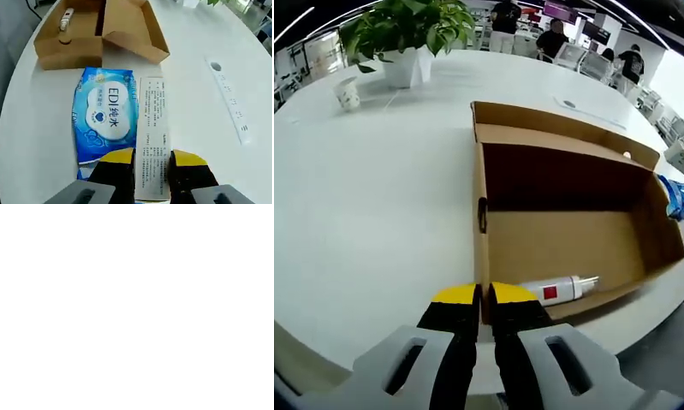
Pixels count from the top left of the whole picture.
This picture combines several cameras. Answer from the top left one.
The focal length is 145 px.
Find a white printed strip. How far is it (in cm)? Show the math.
Location: (153, 125)
Edges: (136, 139), (169, 140)
Size in pixels = sqrt((169 - 136)**2 + (140 - 139)**2) = 33 px
Real size ~ 2.6 cm
Distance from the camera = focal length * real size / size in pixels = 145 * 2.6 / 33 = 11.4 cm
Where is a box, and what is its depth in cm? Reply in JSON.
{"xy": [90, 26], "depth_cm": 39.7}
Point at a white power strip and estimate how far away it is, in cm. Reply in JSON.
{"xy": [230, 101], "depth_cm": 36.1}
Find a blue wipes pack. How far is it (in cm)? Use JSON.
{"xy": [105, 114], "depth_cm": 22.3}
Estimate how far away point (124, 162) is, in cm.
8.3
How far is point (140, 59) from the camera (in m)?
0.367
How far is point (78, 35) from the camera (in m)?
0.360
